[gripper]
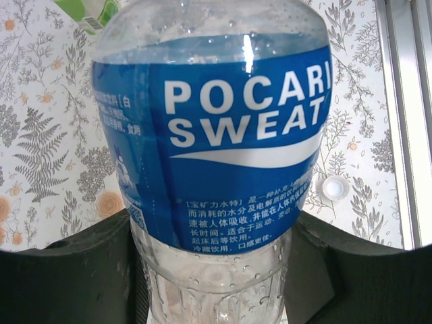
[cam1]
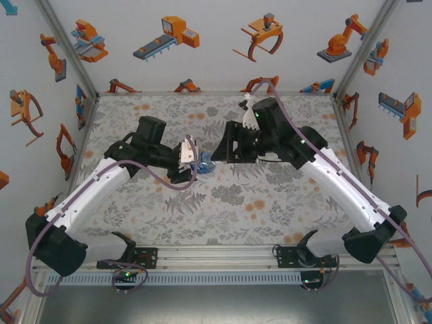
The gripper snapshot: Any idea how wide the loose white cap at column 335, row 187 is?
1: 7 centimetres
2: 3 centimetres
2
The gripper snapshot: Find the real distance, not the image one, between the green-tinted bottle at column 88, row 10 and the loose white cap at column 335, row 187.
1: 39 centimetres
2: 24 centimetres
1
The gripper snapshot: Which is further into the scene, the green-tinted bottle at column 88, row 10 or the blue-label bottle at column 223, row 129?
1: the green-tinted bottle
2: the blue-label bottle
1
